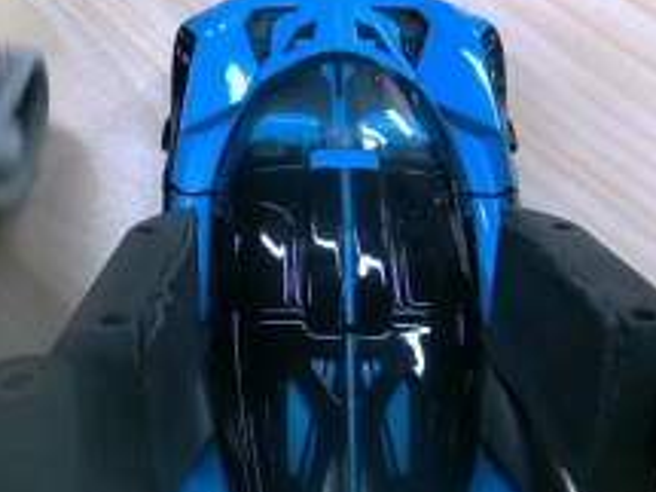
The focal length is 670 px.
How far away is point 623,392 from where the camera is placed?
0.070 m

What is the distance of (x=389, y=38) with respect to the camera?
136mm

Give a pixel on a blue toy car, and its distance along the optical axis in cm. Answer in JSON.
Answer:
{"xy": [346, 236], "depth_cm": 10.2}

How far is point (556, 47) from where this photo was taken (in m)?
0.164

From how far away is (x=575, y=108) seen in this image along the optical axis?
0.512 feet

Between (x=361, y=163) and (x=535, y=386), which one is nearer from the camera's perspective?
(x=535, y=386)

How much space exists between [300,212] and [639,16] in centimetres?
11.7

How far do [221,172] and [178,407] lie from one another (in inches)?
2.06

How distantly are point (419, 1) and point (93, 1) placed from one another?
0.085 metres

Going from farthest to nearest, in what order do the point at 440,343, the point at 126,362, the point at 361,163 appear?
the point at 361,163 → the point at 440,343 → the point at 126,362

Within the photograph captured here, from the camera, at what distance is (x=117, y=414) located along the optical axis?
0.068 meters

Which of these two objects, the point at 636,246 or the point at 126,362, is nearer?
the point at 126,362

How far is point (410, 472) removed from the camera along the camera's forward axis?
95 mm

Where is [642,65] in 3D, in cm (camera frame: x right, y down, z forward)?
(7.5, -4.3, 16.2)

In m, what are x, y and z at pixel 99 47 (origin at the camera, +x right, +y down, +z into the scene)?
(-0.057, -0.050, 0.161)

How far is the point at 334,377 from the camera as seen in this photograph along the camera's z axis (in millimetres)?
87

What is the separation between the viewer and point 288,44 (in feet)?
0.442

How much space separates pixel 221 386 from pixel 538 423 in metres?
0.040
